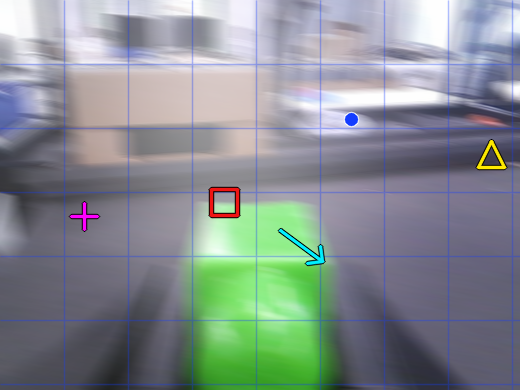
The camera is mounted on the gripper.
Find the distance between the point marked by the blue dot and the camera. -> I'd estimate 70.3 inches.
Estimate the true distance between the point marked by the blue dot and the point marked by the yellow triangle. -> About 28.6 inches.
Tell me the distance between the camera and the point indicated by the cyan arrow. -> Somewhere near 3.7 inches.
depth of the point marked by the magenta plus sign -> Approximately 33.6 inches.
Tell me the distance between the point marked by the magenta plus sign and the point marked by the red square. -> Around 11.8 inches, point to point.
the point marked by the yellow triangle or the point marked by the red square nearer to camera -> The point marked by the red square is closer.
